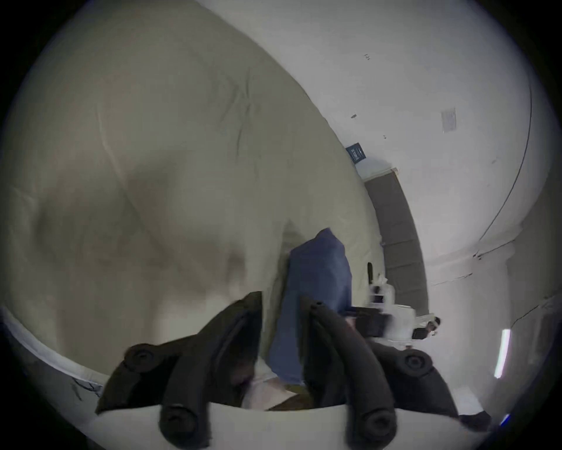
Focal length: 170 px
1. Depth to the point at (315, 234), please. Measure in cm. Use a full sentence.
The distance between the lens and the point at (315, 234) is 31.7 cm.
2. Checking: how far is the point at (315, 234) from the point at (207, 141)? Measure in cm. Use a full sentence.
The distance of the point at (315, 234) from the point at (207, 141) is about 24.3 cm.
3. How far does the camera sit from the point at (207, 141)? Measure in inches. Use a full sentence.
The camera sees the point at (207, 141) at a depth of 6.5 in.
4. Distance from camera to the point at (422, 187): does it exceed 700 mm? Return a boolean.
True
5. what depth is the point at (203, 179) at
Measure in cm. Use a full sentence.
Along the camera's viewing axis, the point at (203, 179) is 15.6 cm out.
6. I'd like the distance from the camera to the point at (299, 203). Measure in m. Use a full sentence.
The z-distance from the camera to the point at (299, 203) is 0.296 m.
